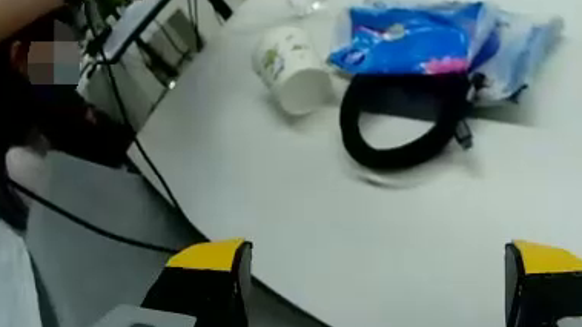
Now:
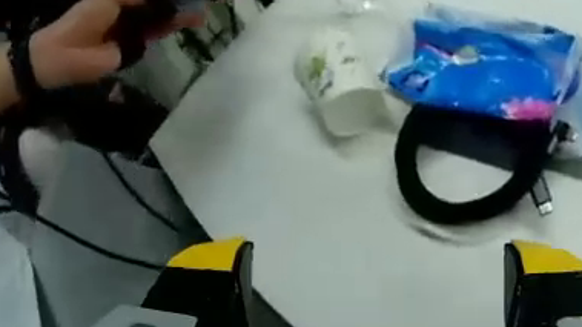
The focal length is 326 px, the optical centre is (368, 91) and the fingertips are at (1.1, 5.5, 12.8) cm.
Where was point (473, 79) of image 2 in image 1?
[401, 49]
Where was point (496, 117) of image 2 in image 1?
[417, 74]
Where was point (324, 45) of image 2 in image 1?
[277, 39]
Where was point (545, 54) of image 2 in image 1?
[462, 21]
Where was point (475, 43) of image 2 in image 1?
[403, 21]
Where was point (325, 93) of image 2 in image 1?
[278, 76]
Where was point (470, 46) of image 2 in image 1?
[399, 24]
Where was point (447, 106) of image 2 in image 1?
[379, 73]
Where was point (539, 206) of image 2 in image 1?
[462, 143]
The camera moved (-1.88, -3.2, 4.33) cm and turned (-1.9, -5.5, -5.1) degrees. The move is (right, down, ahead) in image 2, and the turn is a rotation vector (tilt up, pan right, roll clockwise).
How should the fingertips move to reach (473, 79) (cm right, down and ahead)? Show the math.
In image 1: (401, 49)
Lens distortion: too large to triangulate
Estimated depth ≈ 22.4 cm
Right of the camera ≈ 7.5 cm
Down from the camera ≈ -0.9 cm
Offset = (right, down, depth) - fingertips = (7.5, -0.9, 22.4) - (1.1, 5.5, 12.8) = (6.4, -6.4, 9.6) cm
If I closed now, would that point be between the fingertips? no
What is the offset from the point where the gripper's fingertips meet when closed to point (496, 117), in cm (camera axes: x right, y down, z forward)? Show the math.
In image 1: (417, 74)
Lens distortion: small
Corrected for the turn = (417, 74) rotated by (1.9, 5.5, 5.1) degrees = (452, 69)
Parallax in y = 69 - 117 = -48 px
Pixels from centre = 69 - 91 = -22 px
Depth = (focal length × move down - pixels from centre × move ahead) / parallax = (326 × (-3.2) - (-22) × 4.33) / (-48) = (-1043.2 - (-95.26)) / (-48) = -947.94 / (-48) = 19.7 cm
Right of the camera ≈ 8.2 cm
Down from the camera ≈ 1.7 cm
Offset = (right, down, depth) - fingertips = (8.2, 1.7, 19.7) - (1.1, 5.5, 12.8) = (7.1, -3.8, 6.9) cm
If I closed now, would that point be between the fingertips? no
